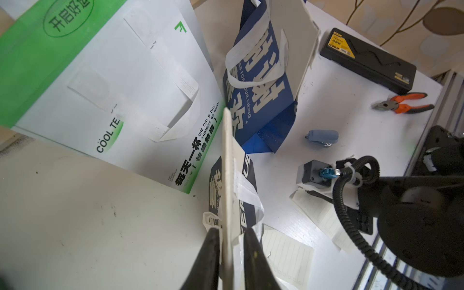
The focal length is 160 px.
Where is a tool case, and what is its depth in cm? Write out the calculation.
Position in the image: (384, 68)
Endpoints: (326, 39), (412, 82)
Size in the image = sqrt((412 - 326)^2 + (82 - 39)^2) = 96 px
True size: about 24.4 cm
Distance from the camera = focal length * true size / size in the image = 160 * 24.4 / 96 = 40.7 cm
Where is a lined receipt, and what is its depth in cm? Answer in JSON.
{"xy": [319, 209], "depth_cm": 34.0}
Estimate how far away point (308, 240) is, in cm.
32.2
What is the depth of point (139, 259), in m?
0.297
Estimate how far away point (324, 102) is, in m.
0.419
